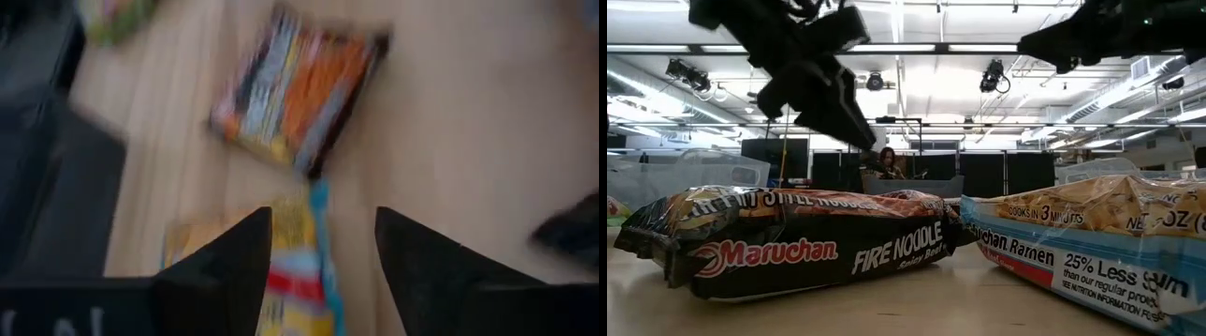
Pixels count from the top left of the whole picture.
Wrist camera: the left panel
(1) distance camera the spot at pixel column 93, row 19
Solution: 38.1 centimetres
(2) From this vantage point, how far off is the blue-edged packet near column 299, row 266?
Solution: 16.8 centimetres
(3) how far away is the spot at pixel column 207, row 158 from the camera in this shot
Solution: 26.8 centimetres
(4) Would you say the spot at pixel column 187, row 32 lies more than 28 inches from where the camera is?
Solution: no
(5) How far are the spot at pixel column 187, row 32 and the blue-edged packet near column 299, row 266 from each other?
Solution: 31.0 centimetres
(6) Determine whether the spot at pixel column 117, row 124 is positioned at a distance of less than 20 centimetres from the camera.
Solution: no
